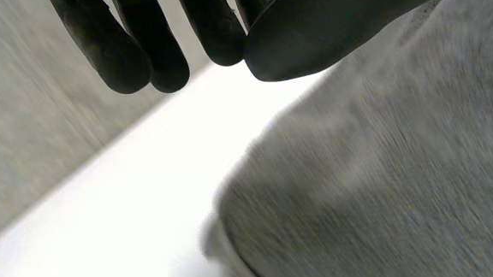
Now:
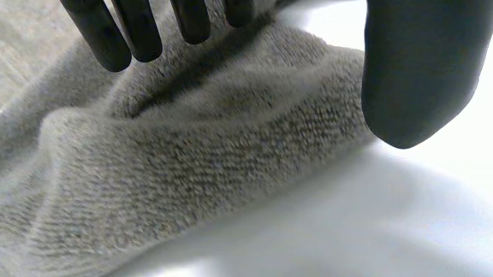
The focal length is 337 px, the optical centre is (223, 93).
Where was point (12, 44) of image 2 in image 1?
[91, 108]
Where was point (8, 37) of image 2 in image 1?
[88, 101]
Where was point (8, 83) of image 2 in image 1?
[84, 147]
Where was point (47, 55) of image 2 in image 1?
[122, 118]
